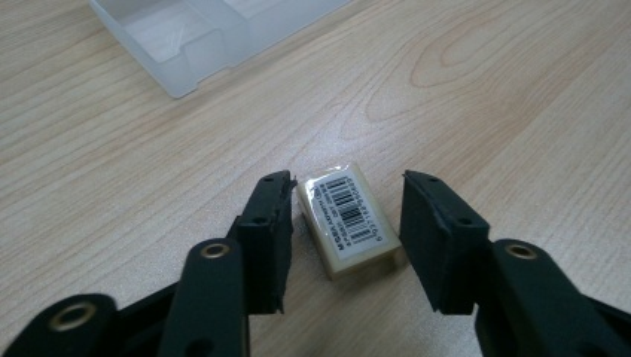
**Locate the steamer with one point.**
The camera can't see the steamer from here.

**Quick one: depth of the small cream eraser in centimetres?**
Looks like 10.5 cm.

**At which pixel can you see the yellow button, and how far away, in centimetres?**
I'd need a view that shows the yellow button, and this one doesn't.

